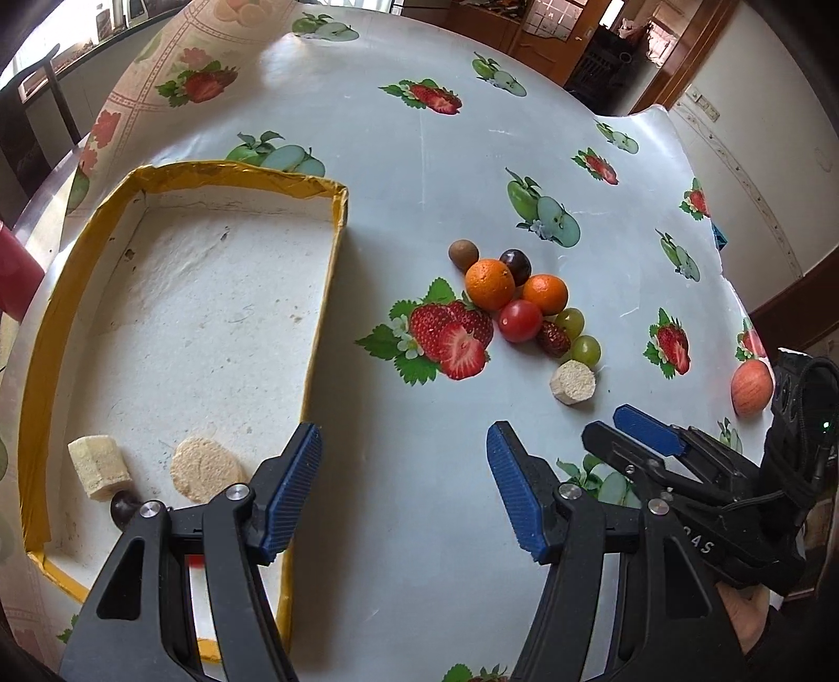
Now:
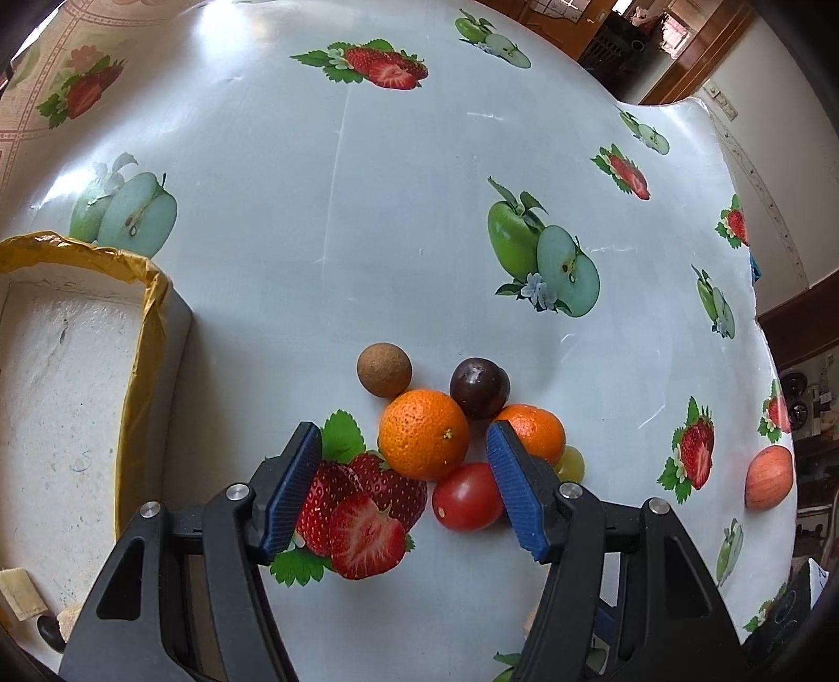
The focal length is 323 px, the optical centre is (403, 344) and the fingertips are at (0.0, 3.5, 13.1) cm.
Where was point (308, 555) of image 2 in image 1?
[426, 361]
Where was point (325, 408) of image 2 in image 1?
[431, 276]
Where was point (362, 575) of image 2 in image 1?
[460, 376]
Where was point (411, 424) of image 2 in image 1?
[481, 273]
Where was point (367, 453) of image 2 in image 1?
[457, 300]
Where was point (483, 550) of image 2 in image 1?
[533, 368]
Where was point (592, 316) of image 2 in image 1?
[576, 247]
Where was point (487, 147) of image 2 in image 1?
[503, 150]
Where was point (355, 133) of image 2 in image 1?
[429, 138]
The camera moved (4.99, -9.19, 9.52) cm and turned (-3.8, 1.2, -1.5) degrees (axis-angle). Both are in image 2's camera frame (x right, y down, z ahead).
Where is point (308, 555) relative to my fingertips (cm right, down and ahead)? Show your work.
In image 1: (426, 361)
Lens distortion: too large to triangulate
Estimated depth ~ 11.1 cm
Right of the camera ~ -4.0 cm
Down from the camera ~ 8.9 cm
Offset = (right, down, depth) - fingertips = (-4.0, 8.9, 11.1) - (0.0, 3.5, 13.1) = (-4.0, 5.4, -2.0) cm
Would closing now pinch that exact spot? no
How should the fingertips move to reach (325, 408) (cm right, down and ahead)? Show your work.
In image 1: (431, 276)
Lens distortion: small
Corrected for the turn = (431, 276) rotated by (3.8, -1.2, 1.5) degrees = (427, 254)
Shift in y = 254 - 408 = -154 px
Pixels from centre = 254 - 344 = -90 px
Depth = (focal length * move down - pixels from centre * move ahead) / shift = (323 * (-9.19) - (-90) * 9.52) / (-154) = (-2968.37 - (-856.8)) / (-154) = -2111.57 / (-154) = 13.7 cm
Right of the camera = (x - centre x) * depth / focal length = (325 - 403) * 13.7 / 323 = -3.3 cm
Down from the camera = (y - centre y) * depth / focal length = (408 - 344) * 13.7 / 323 = 2.7 cm
Offset = (right, down, depth) - fingertips = (-3.3, 2.7, 13.7) - (0.0, 3.5, 13.1) = (-3.3, -0.8, 0.6) cm
Would closing now pinch that exact spot? maybe
